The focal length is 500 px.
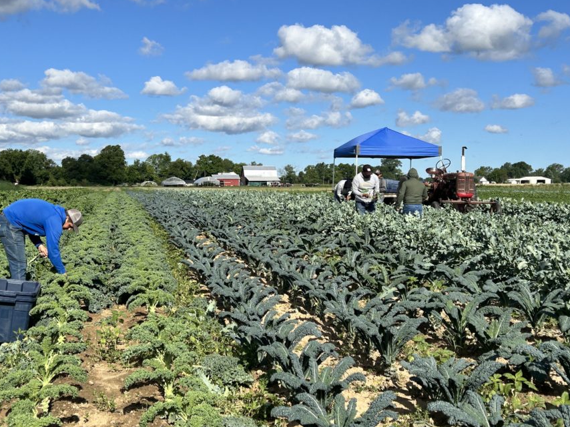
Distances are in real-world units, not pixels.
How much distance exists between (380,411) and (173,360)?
211cm

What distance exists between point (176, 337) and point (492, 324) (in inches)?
116

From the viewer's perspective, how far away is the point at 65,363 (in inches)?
159

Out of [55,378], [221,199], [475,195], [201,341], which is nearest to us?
[55,378]

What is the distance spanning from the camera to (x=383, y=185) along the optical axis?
18257 millimetres

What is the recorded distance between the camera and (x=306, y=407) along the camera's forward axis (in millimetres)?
3245

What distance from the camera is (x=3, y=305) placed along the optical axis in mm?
5293

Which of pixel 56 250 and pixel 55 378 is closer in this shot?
pixel 55 378

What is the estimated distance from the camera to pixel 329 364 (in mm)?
4826

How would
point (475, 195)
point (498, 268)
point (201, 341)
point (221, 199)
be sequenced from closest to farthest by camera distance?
1. point (201, 341)
2. point (498, 268)
3. point (475, 195)
4. point (221, 199)

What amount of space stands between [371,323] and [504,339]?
1.17m

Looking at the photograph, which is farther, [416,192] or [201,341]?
[416,192]

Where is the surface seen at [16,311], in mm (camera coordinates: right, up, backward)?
(-2910, -1060, -5337)

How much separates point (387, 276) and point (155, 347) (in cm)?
355

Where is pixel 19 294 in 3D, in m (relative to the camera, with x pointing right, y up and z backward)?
(-2.86, -0.87, -5.31)

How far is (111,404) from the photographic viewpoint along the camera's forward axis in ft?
13.7

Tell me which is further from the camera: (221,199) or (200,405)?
(221,199)

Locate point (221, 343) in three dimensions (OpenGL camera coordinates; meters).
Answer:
(-0.71, -1.45, -5.49)

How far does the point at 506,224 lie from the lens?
9.36m

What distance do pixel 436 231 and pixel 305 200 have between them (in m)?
8.35

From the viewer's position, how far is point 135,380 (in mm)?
3955

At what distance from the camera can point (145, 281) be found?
20.5ft

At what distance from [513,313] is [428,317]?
4.52 feet
